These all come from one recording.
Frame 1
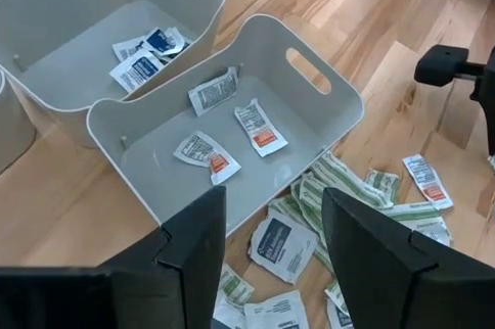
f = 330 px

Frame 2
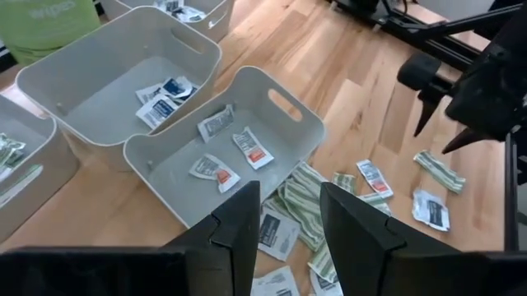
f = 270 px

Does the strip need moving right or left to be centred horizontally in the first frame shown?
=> left
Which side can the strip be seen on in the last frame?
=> right
